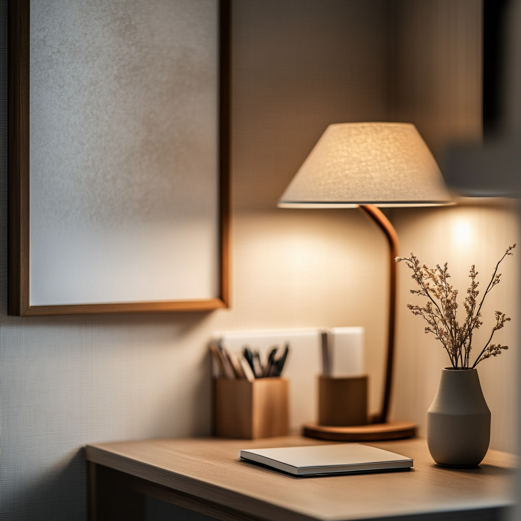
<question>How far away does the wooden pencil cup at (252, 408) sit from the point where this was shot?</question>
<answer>About 1805 mm from the camera.</answer>
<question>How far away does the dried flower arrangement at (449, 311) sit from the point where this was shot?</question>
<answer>About 1660 mm from the camera.</answer>
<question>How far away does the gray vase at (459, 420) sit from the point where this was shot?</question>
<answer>About 1595 mm from the camera.</answer>
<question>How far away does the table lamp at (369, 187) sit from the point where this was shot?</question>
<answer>About 1705 mm from the camera.</answer>
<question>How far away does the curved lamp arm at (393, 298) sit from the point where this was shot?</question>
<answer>About 1845 mm from the camera.</answer>
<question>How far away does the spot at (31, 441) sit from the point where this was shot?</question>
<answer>About 1734 mm from the camera.</answer>
